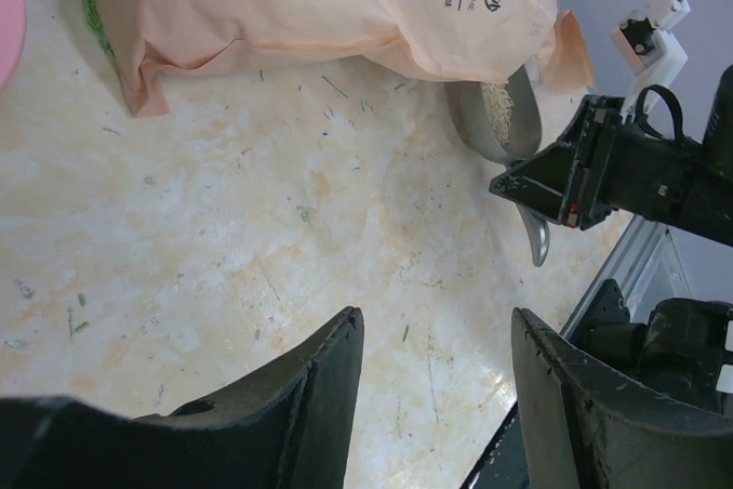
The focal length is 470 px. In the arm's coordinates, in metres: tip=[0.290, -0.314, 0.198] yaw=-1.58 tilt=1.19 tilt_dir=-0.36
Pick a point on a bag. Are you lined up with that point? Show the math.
Bag: at (443, 40)
Going straight down, the gripper lands at: (243, 334)
Error right in the picture ≈ 0.077 m
Error up in the picture ≈ 0.185 m
Picture right, in the arm's axes = (cos(yaw), sin(yaw)) = (cos(-1.58), sin(-1.58)) = (-0.009, -1.000)
Picture up, in the arm's axes = (-sin(yaw), cos(yaw)) = (1.000, -0.009)
Move = error right × picture right + error up × picture up = 0.077 × (-0.009, -1.000) + 0.185 × (1.000, -0.009) = (0.184, -0.079) m
Goal = tip + move = (0.290, -0.314) + (0.184, -0.079) = (0.474, -0.393) m
Length of the move = √(0.184² + (-0.079)²) = 0.200 m
Lined up (within 0.02 m)? 0.200 ≥ 0.02, so no
